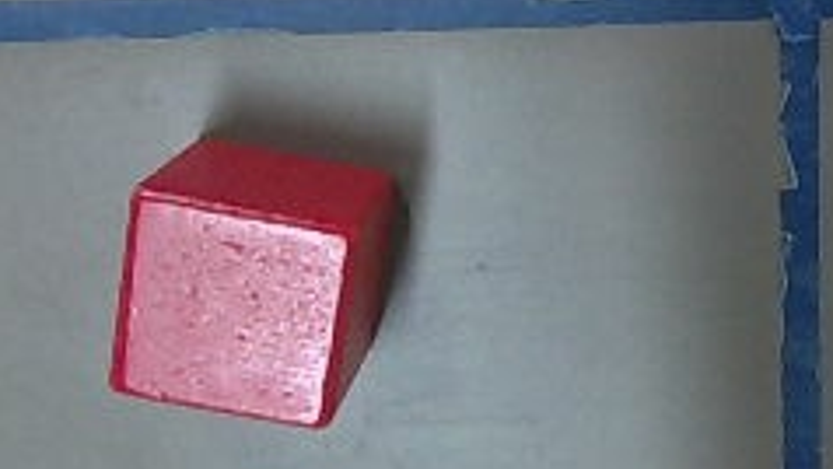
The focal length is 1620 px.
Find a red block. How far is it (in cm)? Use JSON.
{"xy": [257, 264], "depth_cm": 34.9}
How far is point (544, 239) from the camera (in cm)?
40.1
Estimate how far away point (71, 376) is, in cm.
41.0
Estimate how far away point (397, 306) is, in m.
0.405
